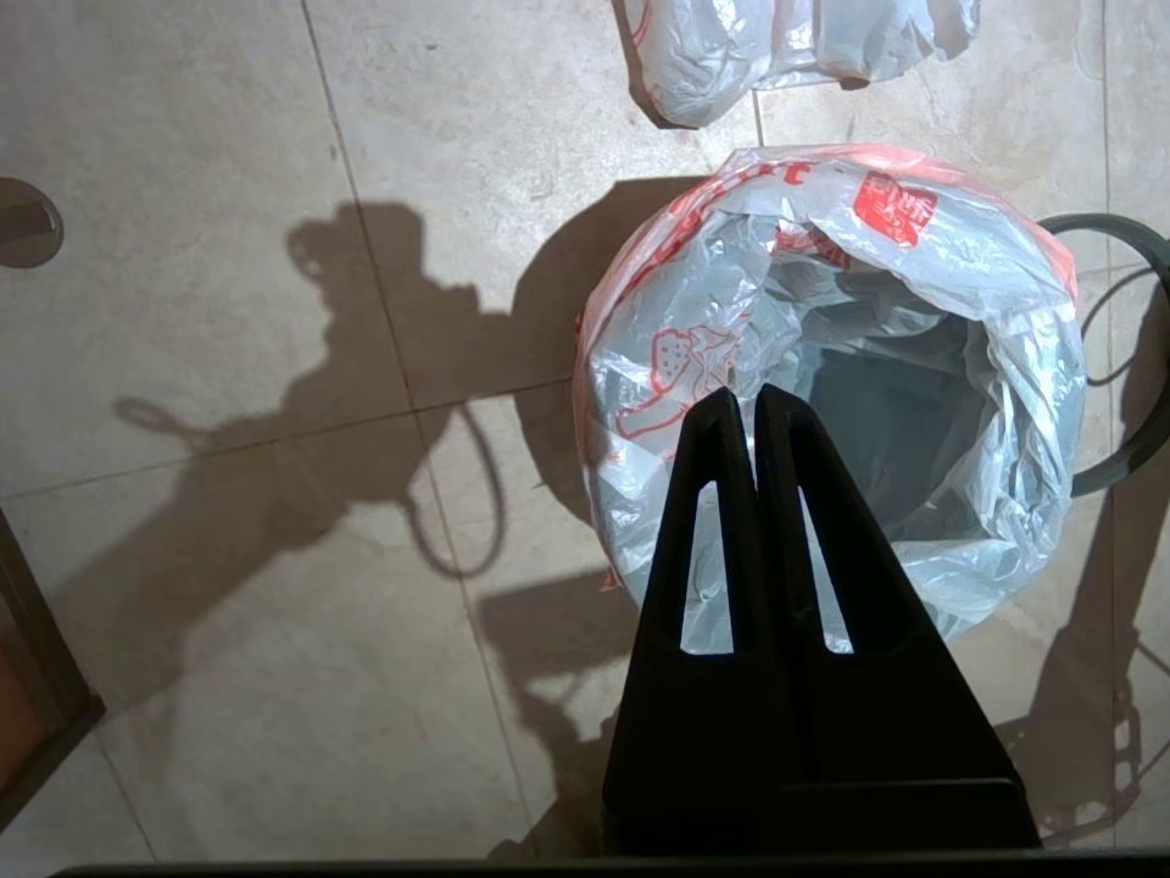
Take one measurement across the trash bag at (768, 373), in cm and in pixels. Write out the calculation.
Real size: about 24.6 cm
Edge pixels: (577, 351), (1081, 411)
Size in the image = sqrt((1081 - 577)^2 + (411 - 351)^2) = 508 px
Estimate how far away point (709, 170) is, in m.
0.625
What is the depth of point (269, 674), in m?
0.672
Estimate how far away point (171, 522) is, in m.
0.628
